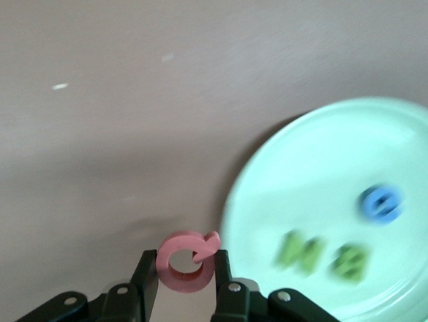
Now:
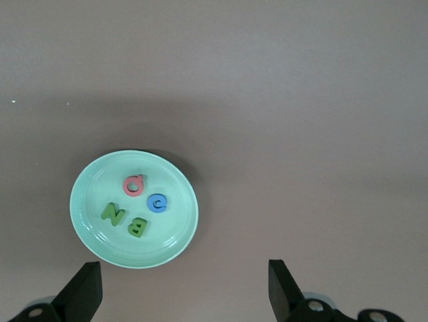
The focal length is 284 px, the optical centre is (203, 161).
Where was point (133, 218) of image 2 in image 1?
[337, 248]
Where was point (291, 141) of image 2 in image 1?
out of view
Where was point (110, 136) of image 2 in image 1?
[264, 99]
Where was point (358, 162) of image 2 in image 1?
out of view
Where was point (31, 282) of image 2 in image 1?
out of view
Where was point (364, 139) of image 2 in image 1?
out of view
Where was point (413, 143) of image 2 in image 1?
out of view
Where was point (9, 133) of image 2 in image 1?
[66, 152]
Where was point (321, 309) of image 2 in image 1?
on the gripper
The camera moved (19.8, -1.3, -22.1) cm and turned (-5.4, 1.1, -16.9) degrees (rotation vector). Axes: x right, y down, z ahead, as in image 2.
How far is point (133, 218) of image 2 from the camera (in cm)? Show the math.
In image 1: (337, 248)
Lens distortion: small
With the camera's turn undone = (337, 248) rotated by (5.4, -1.1, 16.9) degrees = (301, 252)
Disparity in x = 301 − 133 = 168 px
Pixels from centre = 301 − 203 = 98 px
Depth = (focal length × move right − pixels from centre × move ahead) / disparity = (284 × 19.8 − 98 × (-22.1)) / 168 = (5623.2 − (-2165.8)) / 168 = 7789 / 168 = 46.4 cm
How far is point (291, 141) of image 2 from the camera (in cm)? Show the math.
In image 1: out of view, so can't triangulate
Depth by eye ≈ 43.4 cm
